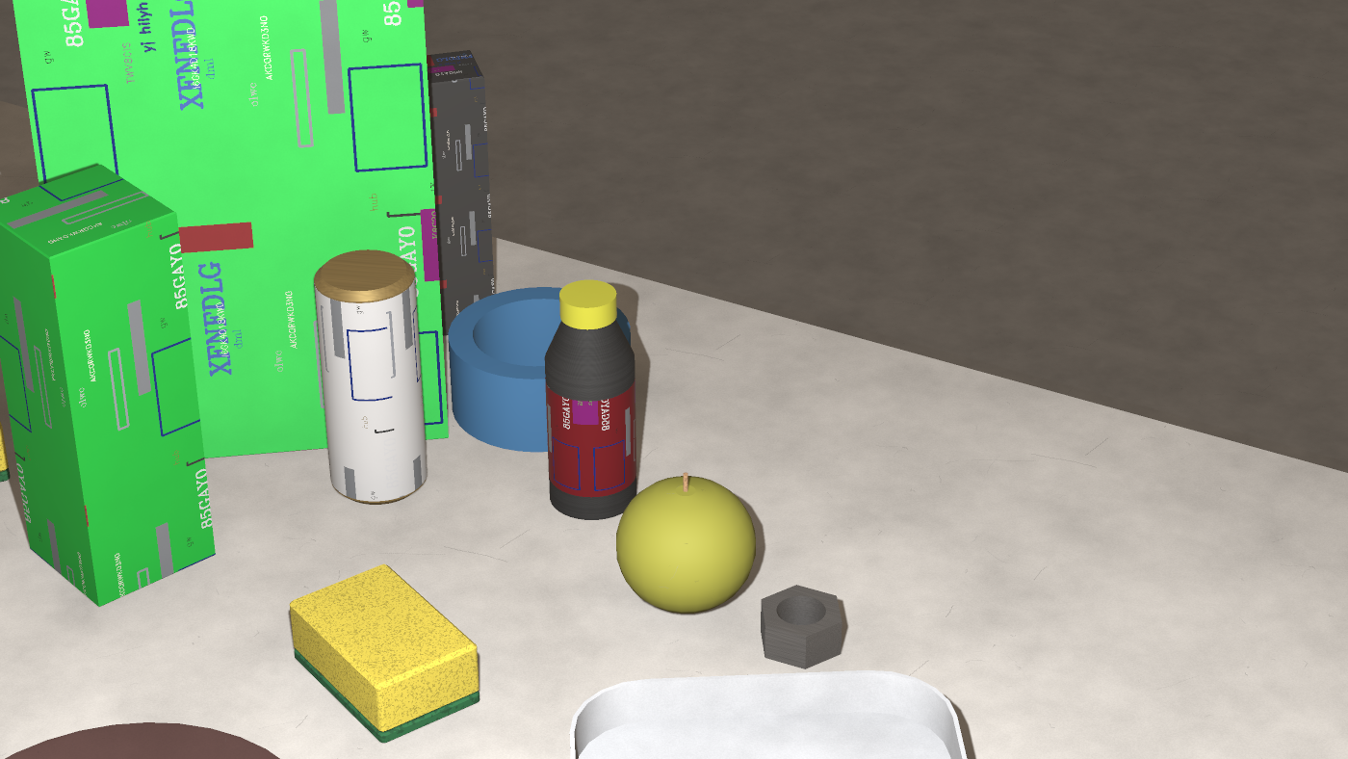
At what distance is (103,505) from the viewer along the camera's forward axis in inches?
54.87

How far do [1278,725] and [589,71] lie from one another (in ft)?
8.38

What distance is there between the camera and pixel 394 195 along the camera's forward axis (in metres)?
1.47

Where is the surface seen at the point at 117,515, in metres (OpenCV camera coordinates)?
(-0.284, 0.070, 1.403)

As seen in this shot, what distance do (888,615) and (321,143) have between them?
0.39 meters

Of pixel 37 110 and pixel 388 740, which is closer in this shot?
pixel 388 740

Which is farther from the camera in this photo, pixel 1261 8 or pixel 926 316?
pixel 1261 8

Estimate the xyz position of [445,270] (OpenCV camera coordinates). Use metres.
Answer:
(-0.136, -0.065, 1.630)

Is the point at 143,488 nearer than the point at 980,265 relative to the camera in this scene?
Yes

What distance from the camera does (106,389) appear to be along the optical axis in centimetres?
136.6

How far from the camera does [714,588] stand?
1.38 m

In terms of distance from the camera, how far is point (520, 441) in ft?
5.05

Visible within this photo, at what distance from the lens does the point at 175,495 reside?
142.3 centimetres

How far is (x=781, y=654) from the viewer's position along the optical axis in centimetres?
137.3

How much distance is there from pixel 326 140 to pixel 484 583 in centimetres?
24.8

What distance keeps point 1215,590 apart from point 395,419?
1.450 ft

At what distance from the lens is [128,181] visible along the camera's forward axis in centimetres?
144.4
